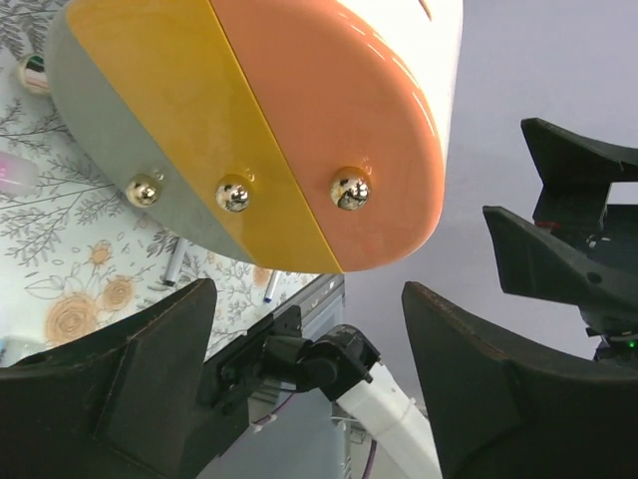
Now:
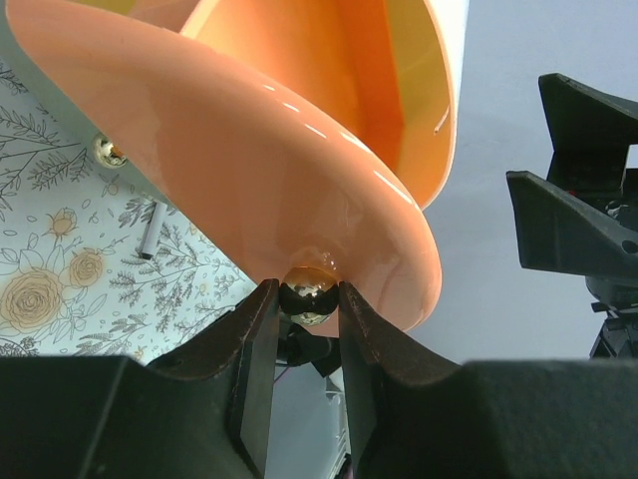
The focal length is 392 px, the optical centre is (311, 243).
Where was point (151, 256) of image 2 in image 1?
[173, 283]
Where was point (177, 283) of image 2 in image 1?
hidden
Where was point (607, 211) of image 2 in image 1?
[588, 243]
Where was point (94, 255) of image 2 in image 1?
[125, 282]
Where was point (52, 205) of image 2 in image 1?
[92, 237]
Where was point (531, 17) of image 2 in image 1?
[522, 65]
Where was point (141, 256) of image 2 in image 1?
[164, 283]
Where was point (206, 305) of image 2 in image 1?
[221, 329]
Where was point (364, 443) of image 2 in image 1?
on the gripper
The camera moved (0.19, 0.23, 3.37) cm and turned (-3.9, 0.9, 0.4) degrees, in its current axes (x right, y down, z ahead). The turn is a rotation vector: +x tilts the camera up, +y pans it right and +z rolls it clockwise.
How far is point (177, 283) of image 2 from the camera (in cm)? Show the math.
Same point in image 1: hidden, so can't triangulate
Depth by eye ~ 38.1 cm
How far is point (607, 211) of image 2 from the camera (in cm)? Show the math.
Same point in image 1: (588, 243)
Lens distortion: small
Corrected for the turn = (588, 243) rotated by (3.9, -0.9, -0.4) degrees = (579, 215)
Disparity in x = 579 - 607 = -28 px
Pixels from centre = 579 - 311 = 268 px
Depth = (focal length * move right - pixels from centre * move ahead) / disparity = (392 * 0.19 - 268 * 3.37) / (-28) = (74.48 - 903.16) / (-28) = -828.68 / (-28) = 29.6 cm
